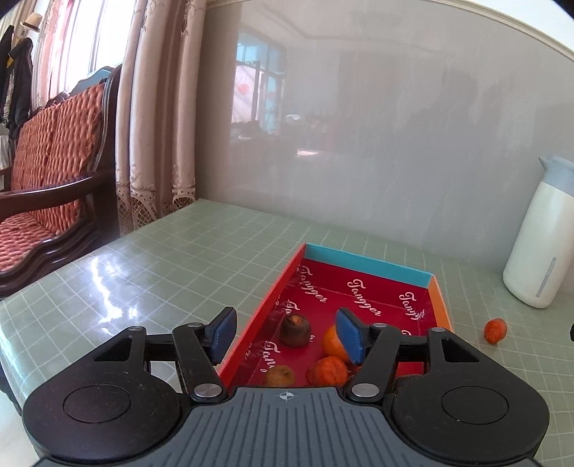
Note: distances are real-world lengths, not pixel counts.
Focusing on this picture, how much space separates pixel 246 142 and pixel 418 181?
381mm

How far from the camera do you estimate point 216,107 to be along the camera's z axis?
57.1 cm

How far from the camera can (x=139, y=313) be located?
0.845 feet

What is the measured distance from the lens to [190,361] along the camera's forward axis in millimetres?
73

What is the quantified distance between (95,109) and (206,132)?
383mm

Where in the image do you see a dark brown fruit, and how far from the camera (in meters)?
(295,329), 0.240 meters

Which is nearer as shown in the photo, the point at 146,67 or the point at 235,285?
the point at 235,285

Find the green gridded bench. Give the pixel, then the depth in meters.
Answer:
(197, 252), 0.391 meters

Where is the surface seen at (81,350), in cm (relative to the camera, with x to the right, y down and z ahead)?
(-20.0, 9.9, 19.1)

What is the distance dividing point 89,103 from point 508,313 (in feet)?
3.743

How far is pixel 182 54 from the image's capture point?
46.3 cm

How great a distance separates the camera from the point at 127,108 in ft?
1.567

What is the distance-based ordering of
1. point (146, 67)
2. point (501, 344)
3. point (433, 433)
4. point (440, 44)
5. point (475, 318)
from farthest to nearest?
point (146, 67), point (440, 44), point (475, 318), point (501, 344), point (433, 433)

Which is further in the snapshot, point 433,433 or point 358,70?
point 358,70

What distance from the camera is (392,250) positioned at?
0.465 m

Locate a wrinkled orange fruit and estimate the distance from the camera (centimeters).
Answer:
(327, 371), 19.7 centimeters

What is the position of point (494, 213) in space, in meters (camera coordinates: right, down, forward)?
(0.415, -0.070, 0.414)

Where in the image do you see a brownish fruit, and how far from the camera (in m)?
(280,375), 0.188 m

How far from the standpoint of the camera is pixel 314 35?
0.426 meters

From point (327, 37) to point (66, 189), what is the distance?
680 mm

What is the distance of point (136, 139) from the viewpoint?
0.503m

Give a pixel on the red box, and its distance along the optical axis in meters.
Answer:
(359, 284), 0.324 meters
